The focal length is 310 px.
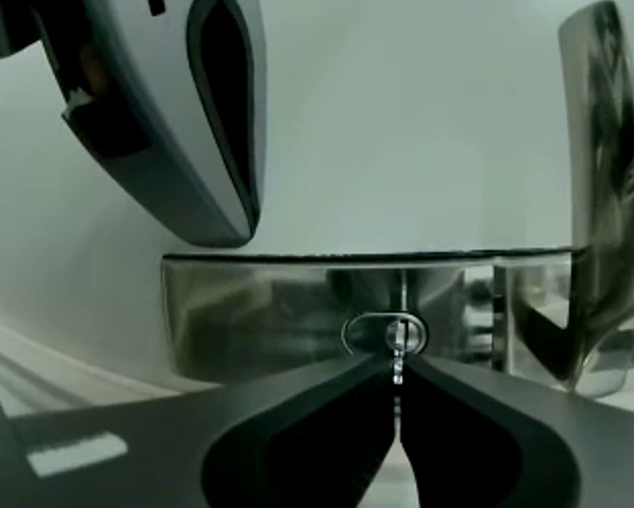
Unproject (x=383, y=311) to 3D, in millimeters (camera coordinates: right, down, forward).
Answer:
(29, 27, 136)

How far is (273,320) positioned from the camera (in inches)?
6.12

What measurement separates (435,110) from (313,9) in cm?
9.4

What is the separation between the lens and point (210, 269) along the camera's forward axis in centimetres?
16.8

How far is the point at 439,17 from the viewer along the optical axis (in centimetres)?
12.4

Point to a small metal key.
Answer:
(399,350)

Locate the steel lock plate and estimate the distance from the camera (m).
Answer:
(267, 311), 0.157 m

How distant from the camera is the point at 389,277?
135 millimetres

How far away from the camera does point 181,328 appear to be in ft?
0.584

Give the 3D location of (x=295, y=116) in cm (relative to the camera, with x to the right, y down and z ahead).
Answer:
(-1.4, -7.0, 15.3)

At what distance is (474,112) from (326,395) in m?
0.137

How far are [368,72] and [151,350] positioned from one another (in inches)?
8.04

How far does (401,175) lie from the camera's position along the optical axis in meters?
0.140

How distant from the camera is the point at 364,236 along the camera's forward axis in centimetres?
14.7

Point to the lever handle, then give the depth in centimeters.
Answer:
[600, 179], 6.2 centimeters

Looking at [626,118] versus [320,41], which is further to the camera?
[320,41]

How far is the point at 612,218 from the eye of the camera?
0.194 ft

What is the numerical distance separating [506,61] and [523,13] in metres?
0.036

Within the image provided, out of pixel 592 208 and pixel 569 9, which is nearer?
pixel 592 208
